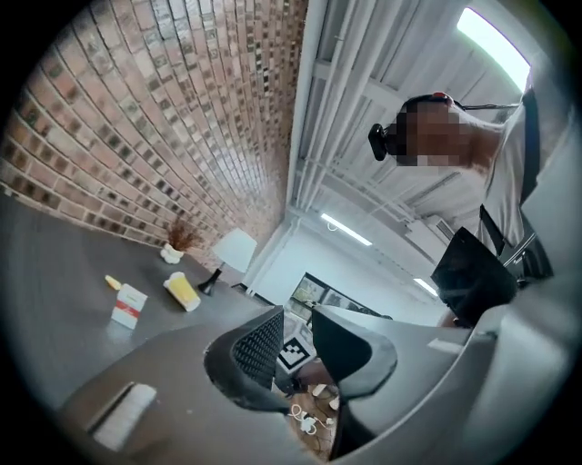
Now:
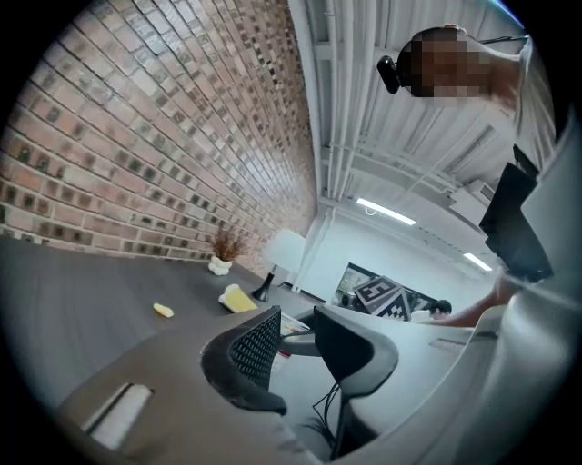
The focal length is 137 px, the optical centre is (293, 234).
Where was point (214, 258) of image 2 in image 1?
[167, 245]
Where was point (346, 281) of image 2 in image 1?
[302, 291]
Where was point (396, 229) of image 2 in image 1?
[354, 247]
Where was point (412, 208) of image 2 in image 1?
[370, 231]
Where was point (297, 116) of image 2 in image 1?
[280, 125]
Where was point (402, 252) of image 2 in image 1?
[357, 269]
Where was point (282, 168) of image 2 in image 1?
[253, 171]
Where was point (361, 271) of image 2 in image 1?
[317, 282]
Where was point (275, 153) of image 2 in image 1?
[250, 155]
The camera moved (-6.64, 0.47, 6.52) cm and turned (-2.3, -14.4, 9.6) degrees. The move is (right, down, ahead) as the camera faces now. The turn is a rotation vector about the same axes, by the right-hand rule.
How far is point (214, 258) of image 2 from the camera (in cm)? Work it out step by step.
In image 1: (167, 245)
Lens distortion: too large to triangulate
Depth ≈ 63.6 cm
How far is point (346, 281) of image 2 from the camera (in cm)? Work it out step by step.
In image 1: (302, 291)
Lens distortion: small
Corrected for the turn = (302, 291) rotated by (2.3, 14.4, -9.6) degrees = (347, 282)
Disparity in x = 347 − 346 = 1 px, too small to triangulate
Depth ≈ 353.7 cm
